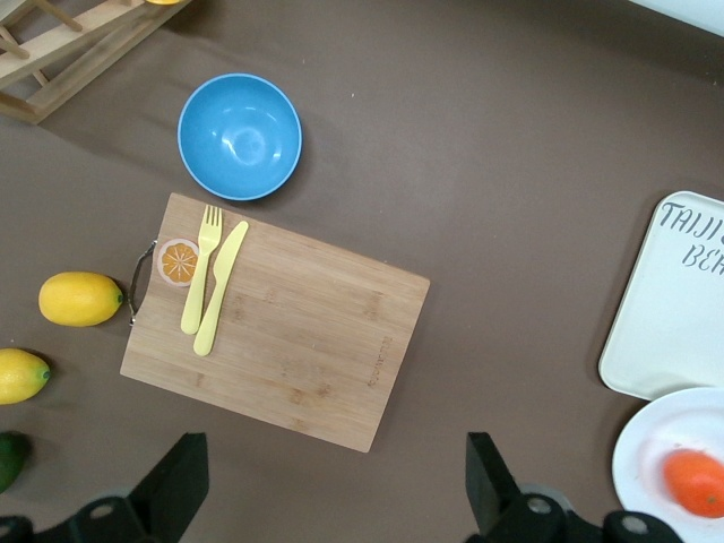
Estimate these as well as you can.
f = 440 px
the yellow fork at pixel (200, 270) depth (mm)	527
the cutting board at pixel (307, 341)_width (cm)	32.6
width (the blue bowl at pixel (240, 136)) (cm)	13.4
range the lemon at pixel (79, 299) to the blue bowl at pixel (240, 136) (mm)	262
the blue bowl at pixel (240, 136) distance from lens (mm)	518
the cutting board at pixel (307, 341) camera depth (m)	0.546
